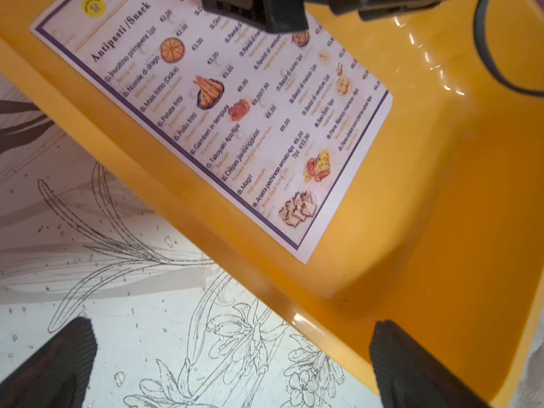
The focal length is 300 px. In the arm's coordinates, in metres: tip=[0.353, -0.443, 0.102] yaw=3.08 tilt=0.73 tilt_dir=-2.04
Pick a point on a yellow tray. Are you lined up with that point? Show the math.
Yellow tray: at (434, 255)
Where the gripper would land if lowered vertically: (183, 286)
Gap right in the image: about 0.171 m
Gap up in the image: about 0.014 m
Image right, in the arm's axes = (cos(yaw), sin(yaw)) = (cos(3.08), sin(3.08)) = (-0.998, 0.062)
Image up, in the arm's axes = (-sin(yaw), cos(yaw)) = (-0.062, -0.998)
Move = gap right * image right + gap up * image up = 0.171 * (-0.998, 0.062) + 0.014 * (-0.062, -0.998) = (-0.172, -0.003) m
New position = tip + move = (0.353, -0.443) + (-0.172, -0.003) = (0.181, -0.446) m
Distance to move = sqrt((-0.172)^2 + (-0.003)^2) = 0.172 m
Lined up (within 0.02 m)? 0.172 >= 0.02, so no
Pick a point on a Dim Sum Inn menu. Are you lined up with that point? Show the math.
Dim Sum Inn menu: at (266, 109)
Where the gripper would land if lowered vertically: (183, 286)
Gap right in the image: about 0.050 m
Gap up in the image: about 0.104 m
Image right, in the arm's axes = (cos(yaw), sin(yaw)) = (cos(3.08), sin(3.08)) = (-0.998, 0.062)
Image up, in the arm's axes = (-sin(yaw), cos(yaw)) = (-0.062, -0.998)
Move = gap right * image right + gap up * image up = 0.050 * (-0.998, 0.062) + 0.104 * (-0.062, -0.998) = (-0.056, -0.101) m
New position = tip + move = (0.353, -0.443) + (-0.056, -0.101) = (0.297, -0.544) m
Distance to move = sqrt((-0.056)^2 + (-0.101)^2) = 0.115 m
Lined up (within 0.02 m)? 0.115 >= 0.02, so no
